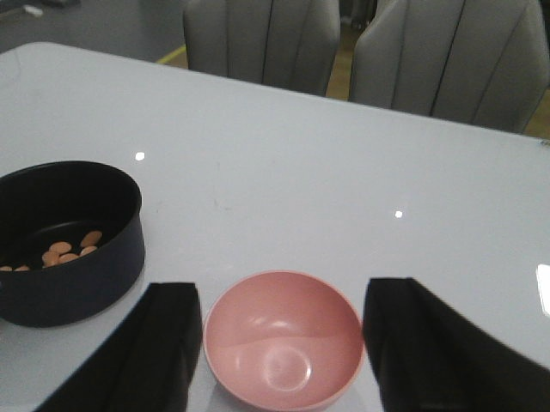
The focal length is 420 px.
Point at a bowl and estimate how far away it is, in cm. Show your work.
Location: (54, 202)
Endpoints: (72, 161), (72, 321)
Size in the image = 321 - 161 = 160 px
Physical size ≈ 17.7 cm
Depth = focal length * physical size / size in the image = 420 * 17.7 / 160 = 46.5 cm
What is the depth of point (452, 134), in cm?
79.8
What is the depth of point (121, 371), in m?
0.081
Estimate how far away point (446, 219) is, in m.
0.589
